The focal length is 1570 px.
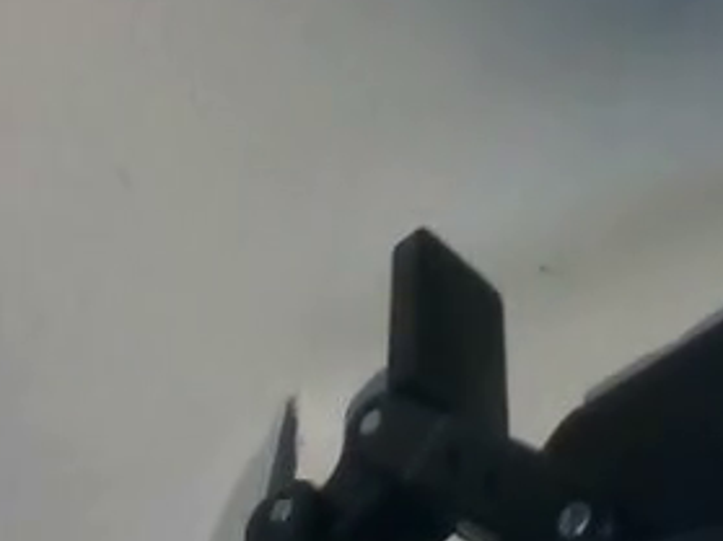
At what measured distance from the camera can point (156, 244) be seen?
55.7cm

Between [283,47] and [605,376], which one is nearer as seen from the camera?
[283,47]

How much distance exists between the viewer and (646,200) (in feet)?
1.869

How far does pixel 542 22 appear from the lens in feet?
1.789

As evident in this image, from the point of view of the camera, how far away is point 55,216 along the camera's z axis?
55.0 centimetres

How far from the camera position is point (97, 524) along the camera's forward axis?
1.925 feet

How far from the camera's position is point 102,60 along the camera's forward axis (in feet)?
1.756

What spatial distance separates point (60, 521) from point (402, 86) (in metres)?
0.203

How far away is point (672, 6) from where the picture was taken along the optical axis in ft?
1.798

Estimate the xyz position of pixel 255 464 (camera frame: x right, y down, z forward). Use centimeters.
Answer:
(-3.9, 7.2, 58.6)

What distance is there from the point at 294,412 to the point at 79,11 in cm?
16.2

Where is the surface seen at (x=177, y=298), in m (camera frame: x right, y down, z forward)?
(-0.065, 0.010, 0.563)

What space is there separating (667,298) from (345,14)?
16.0 cm

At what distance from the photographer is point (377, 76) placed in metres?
0.546

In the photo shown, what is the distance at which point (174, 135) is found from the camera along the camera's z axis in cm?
54.5

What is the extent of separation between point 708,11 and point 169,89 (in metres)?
0.189

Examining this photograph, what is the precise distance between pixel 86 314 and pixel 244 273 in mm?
57

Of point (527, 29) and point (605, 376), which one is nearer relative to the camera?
point (527, 29)

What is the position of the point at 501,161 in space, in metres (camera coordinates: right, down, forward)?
(0.050, -0.039, 0.560)

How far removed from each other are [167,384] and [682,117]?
0.686ft

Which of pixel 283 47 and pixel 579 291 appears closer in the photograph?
pixel 283 47
